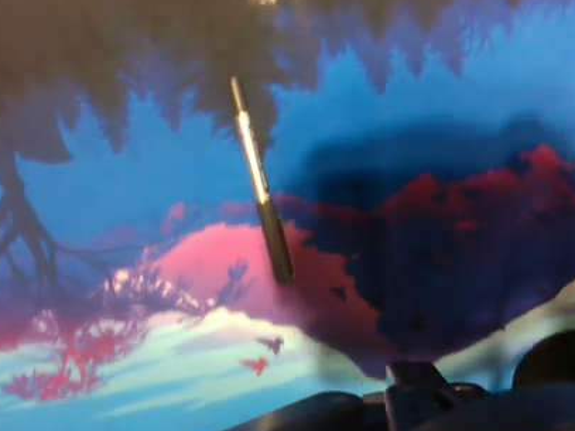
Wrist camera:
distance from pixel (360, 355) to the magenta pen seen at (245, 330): Can't see any magenta pen
